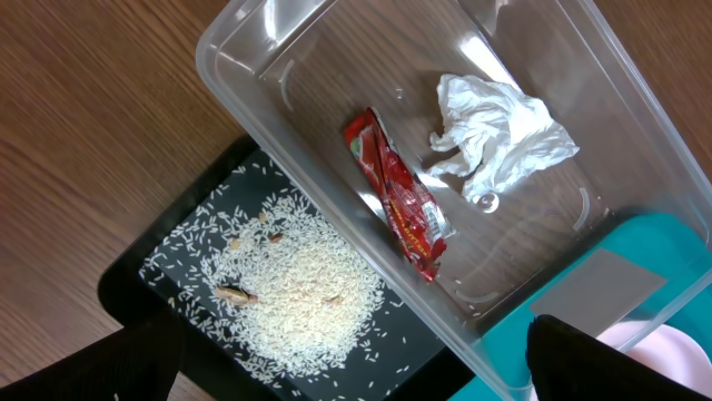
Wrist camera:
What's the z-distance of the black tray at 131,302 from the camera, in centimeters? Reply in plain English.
The estimated depth of the black tray at 131,302 from the camera is 29.4 centimeters.

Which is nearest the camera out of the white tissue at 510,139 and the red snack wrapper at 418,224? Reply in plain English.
Weighing the white tissue at 510,139 against the red snack wrapper at 418,224 for camera distance, the nearer is the white tissue.

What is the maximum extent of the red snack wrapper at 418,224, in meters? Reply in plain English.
Tip to tip, the red snack wrapper at 418,224 measures about 0.131 meters.

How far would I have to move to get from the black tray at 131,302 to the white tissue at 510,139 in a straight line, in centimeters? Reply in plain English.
A straight line from the black tray at 131,302 to the white tissue at 510,139 would be 31.9 centimeters long.

